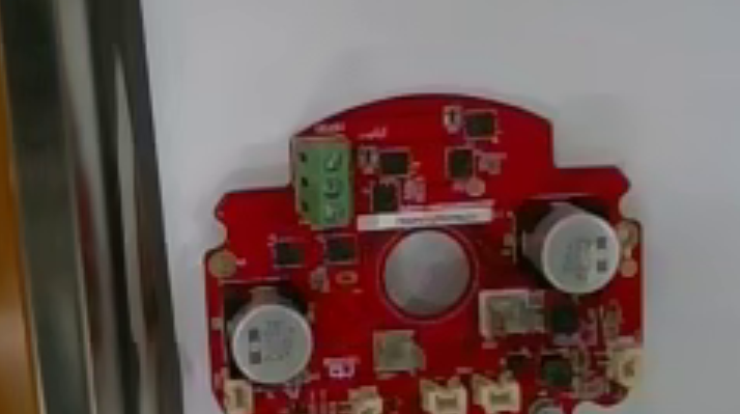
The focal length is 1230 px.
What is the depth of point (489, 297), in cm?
25.4
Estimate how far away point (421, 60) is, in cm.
24.8
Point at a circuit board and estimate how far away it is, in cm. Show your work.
Pixel: (408, 306)
Endpoints: (209, 309), (642, 309)
Apparent size = 642 − 209 = 433 px
Physical size ≈ 9.1 cm
Distance = focal length × physical size / apparent size = 1230 × 9.1 / 433 = 25.8 cm
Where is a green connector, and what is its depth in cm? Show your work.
Pixel: (321, 175)
Endpoints: (323, 138), (323, 228)
Apparent size = 228 − 138 = 90 px
Physical size ≈ 1.9 cm
Distance = focal length × physical size / apparent size = 1230 × 1.9 / 90 = 26.0 cm
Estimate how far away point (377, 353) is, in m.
0.254
